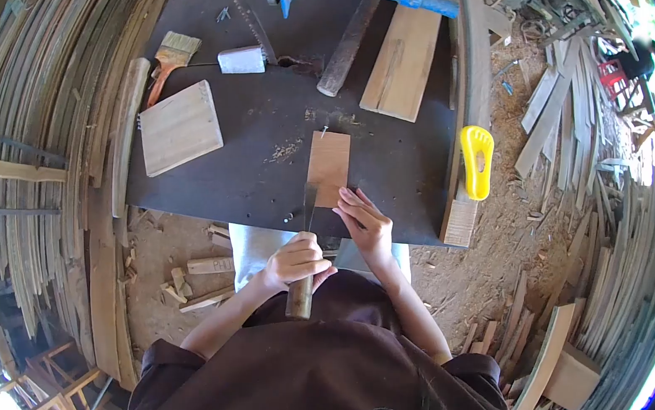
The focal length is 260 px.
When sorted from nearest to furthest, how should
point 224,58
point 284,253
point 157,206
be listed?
point 284,253
point 224,58
point 157,206

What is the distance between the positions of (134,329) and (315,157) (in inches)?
62.66

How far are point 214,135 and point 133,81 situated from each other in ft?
0.829

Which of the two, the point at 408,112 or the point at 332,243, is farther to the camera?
the point at 332,243

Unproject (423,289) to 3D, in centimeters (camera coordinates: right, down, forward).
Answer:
(50.5, 44.2, 123.1)

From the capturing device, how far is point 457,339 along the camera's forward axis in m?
1.228

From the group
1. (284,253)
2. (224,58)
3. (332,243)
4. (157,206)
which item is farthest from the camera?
(332,243)

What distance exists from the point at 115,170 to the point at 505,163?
5.869 feet

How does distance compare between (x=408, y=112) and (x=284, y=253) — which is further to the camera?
(x=408, y=112)

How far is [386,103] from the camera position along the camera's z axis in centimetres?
42.8

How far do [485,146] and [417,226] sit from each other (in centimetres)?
19.6

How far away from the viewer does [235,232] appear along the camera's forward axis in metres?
0.484

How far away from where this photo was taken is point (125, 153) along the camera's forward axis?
0.410 meters

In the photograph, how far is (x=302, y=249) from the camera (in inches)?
13.76

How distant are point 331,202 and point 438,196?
0.216 m

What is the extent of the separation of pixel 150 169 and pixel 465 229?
63.4 centimetres

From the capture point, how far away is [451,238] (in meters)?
0.448

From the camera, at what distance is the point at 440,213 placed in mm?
473

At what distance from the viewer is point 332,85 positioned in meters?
0.428

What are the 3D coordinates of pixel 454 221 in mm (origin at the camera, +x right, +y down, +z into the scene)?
(240, 33, 441)

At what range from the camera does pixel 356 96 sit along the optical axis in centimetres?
45.7

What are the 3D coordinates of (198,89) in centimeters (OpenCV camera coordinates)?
(-23.8, -21.6, 40.0)
